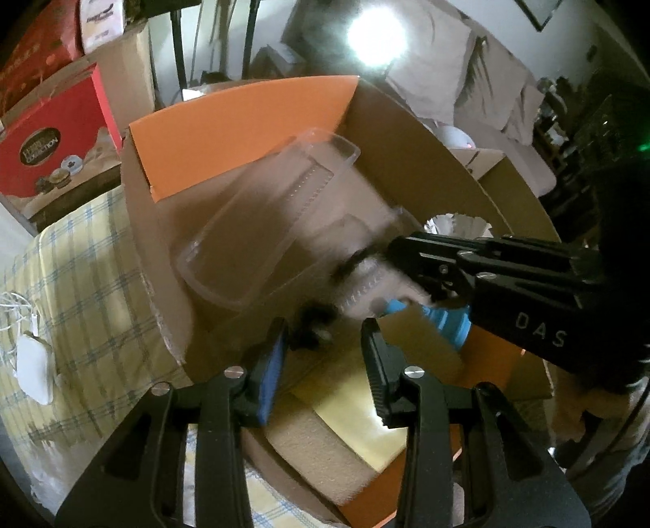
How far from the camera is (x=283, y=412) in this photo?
0.10m

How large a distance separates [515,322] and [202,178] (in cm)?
25.3

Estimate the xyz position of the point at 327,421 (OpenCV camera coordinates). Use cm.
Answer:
(0.2, 7.5, 10.1)

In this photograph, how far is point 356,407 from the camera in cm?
10.7

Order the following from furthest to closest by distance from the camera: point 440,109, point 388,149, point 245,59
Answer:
1. point 440,109
2. point 245,59
3. point 388,149

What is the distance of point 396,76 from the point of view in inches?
22.98

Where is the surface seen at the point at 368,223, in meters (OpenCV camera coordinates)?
(0.046, -0.039, 0.247)

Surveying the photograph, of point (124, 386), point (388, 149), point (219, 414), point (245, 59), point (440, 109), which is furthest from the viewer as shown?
point (440, 109)

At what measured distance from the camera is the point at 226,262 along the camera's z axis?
193mm

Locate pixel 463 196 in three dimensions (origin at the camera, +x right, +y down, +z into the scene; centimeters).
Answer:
(13.4, -6.2, 20.6)

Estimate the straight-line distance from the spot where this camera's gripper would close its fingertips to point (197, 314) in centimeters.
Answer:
9.9

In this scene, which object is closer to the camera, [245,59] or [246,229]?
[246,229]

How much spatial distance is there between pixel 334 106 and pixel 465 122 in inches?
40.50

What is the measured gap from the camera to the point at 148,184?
17.2 cm

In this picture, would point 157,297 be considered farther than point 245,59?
No

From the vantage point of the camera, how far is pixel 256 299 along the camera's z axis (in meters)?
0.18

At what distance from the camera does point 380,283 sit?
221mm

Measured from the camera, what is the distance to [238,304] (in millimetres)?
175

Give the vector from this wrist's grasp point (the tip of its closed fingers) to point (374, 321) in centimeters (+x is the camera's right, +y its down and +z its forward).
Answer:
(2.4, -0.8, -1.9)

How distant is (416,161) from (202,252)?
0.722 ft

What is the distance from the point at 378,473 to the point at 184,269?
0.19m

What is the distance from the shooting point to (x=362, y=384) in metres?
0.11

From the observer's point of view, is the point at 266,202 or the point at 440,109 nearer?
the point at 266,202

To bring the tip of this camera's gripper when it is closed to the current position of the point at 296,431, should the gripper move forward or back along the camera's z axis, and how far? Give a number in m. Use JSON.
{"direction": "back", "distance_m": 0.033}

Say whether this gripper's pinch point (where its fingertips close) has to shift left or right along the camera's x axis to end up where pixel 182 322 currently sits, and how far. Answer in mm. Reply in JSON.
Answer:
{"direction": "left", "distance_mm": 73}

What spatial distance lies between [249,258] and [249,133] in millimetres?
117

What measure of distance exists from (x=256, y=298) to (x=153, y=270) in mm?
92
